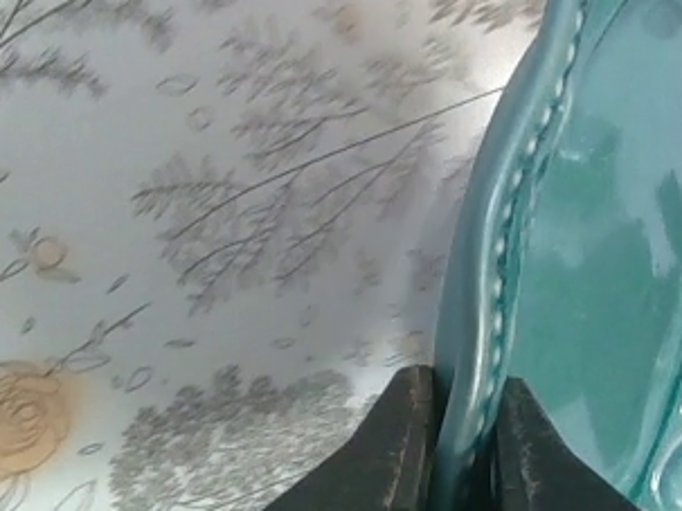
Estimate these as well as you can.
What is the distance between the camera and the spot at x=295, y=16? 27.1cm.
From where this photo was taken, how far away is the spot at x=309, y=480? 9.7cm.
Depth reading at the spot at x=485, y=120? 33.3cm.
